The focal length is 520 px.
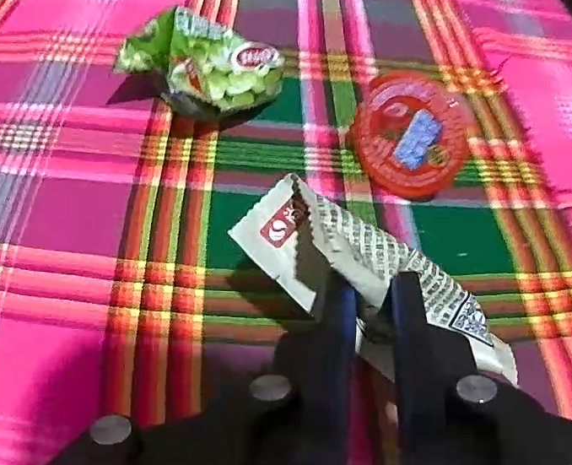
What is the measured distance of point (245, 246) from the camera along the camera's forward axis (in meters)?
0.14

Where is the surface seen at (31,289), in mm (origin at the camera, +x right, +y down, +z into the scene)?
(-88, 22, 163)

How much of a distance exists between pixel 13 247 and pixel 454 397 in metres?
0.16

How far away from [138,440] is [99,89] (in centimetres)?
19.3

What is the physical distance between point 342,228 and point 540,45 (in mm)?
248

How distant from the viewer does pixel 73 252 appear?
0.17 m

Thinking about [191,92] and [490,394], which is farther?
[191,92]

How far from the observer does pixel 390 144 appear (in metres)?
0.19

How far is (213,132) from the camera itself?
21.5 cm

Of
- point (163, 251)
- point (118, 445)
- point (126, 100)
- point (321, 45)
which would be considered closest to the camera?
point (118, 445)

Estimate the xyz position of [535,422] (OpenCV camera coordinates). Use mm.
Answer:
(33, 28, 64)

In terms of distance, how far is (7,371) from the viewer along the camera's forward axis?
5.67 inches

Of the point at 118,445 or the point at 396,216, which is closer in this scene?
the point at 118,445

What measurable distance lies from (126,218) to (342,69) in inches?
5.24

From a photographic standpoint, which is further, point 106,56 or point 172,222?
point 106,56

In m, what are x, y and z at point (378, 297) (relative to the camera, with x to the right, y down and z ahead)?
(0.020, 0.015, 0.115)

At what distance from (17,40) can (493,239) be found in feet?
0.85

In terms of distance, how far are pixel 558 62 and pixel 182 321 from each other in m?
0.27

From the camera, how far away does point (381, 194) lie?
201 millimetres

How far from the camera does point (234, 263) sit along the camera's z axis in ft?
0.58

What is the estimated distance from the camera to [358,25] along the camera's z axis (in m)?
0.28

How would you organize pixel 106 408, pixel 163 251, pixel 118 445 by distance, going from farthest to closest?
pixel 163 251 > pixel 106 408 > pixel 118 445

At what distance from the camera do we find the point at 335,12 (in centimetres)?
28.4
